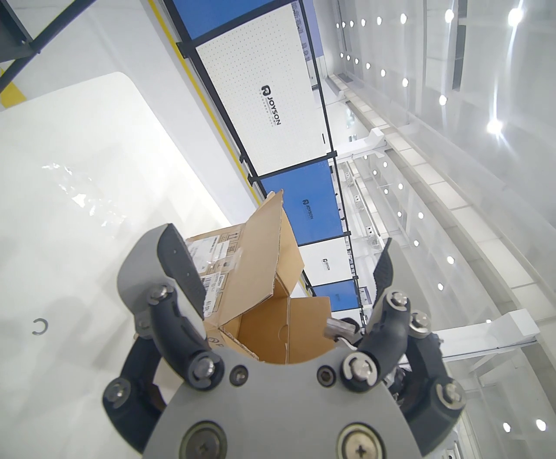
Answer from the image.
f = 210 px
the box at 256,269 depth from viewpoint (centimetres) ... 29
the spot at 461,41 distance from viewpoint (centimetres) ... 372
the spot at 291,270 depth (from camera) (centimetres) ... 64
depth at the spot at 485,246 (centimetres) ... 429
the spot at 229,138 distance from lens (centimetres) ... 241
the spot at 106,50 observed depth (centimetres) ... 106
